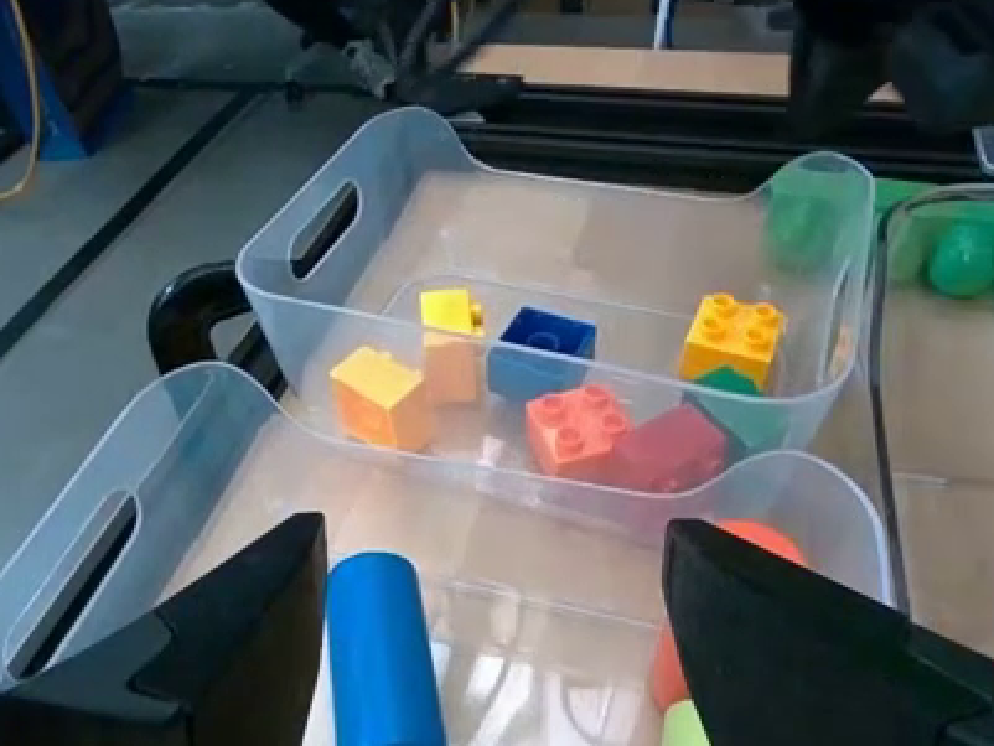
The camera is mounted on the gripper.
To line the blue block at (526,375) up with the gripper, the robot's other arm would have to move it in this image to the left.
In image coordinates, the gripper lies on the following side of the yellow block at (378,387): right.
